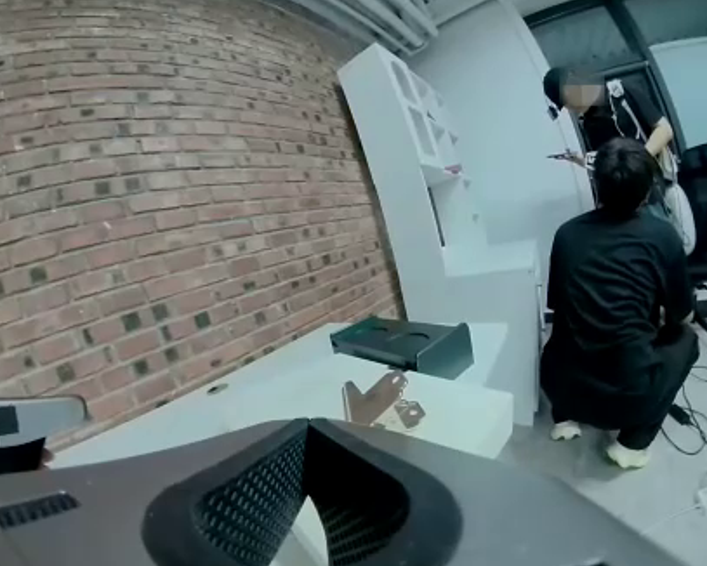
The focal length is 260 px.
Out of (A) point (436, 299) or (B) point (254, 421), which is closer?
(B) point (254, 421)

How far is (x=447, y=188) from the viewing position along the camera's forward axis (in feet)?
5.45

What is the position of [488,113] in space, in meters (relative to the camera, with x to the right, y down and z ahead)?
(1.107, -1.332, 1.826)

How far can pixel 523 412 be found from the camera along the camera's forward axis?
1.10 metres

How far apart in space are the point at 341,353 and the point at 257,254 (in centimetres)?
46.1

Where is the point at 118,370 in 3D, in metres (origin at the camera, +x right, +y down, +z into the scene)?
(-0.555, 0.211, 0.462)

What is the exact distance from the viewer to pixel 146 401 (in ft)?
1.64

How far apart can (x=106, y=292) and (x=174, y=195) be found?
0.32m

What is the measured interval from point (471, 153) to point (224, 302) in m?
2.17

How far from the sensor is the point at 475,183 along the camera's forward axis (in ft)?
6.70

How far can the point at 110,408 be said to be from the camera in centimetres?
42.7

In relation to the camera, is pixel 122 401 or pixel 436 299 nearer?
pixel 122 401

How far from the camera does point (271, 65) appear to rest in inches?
36.43

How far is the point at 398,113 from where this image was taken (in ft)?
3.57

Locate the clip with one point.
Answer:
(376, 400)

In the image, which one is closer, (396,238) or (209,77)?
(209,77)

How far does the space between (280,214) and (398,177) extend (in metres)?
0.60

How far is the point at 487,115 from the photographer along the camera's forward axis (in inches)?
72.41
